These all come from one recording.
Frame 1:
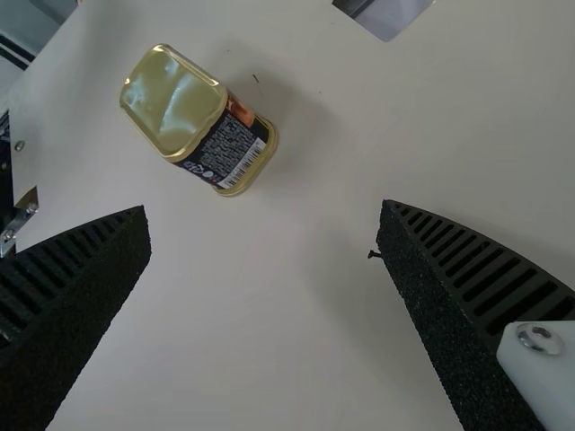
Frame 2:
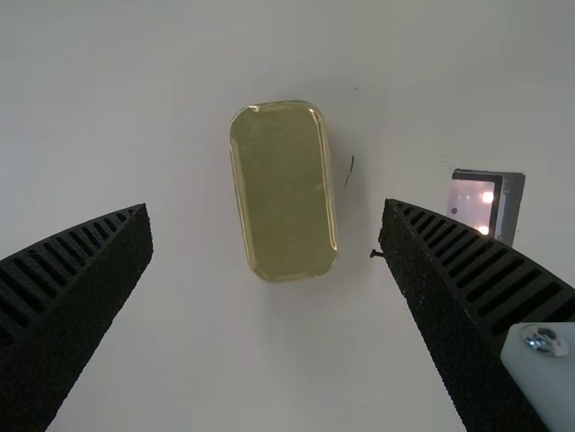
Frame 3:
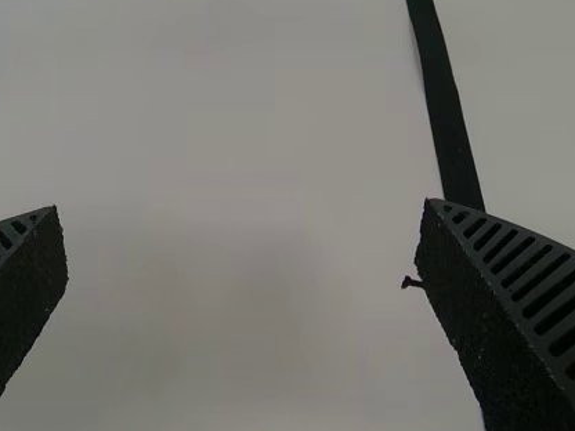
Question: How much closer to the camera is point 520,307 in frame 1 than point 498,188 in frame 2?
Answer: 16.9 centimetres.

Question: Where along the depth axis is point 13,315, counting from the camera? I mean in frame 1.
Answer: About 7.0 centimetres.

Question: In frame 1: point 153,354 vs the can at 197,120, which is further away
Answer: Point 153,354.

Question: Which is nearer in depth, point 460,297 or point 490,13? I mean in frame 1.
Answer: Point 460,297.

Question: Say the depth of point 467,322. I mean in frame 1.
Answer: About 7.0 centimetres.

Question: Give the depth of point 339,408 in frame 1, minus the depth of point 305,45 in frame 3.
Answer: -29.3 centimetres.

